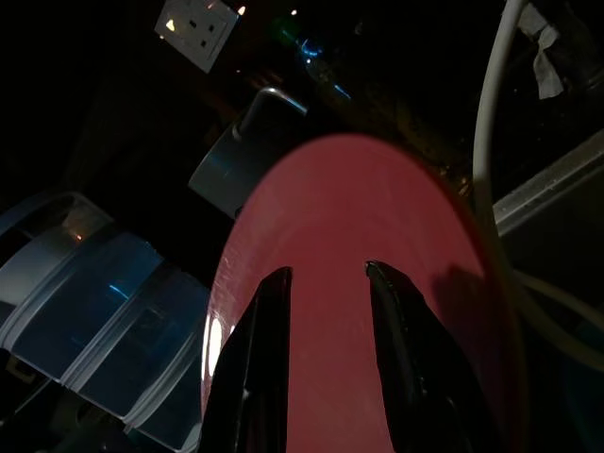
white wall socket position in the image ... (195, 22)
distance camera to the spot at pixel (482, 258) ... 11 cm
viewer distance to the spot at pixel (56, 283) ... 53 cm
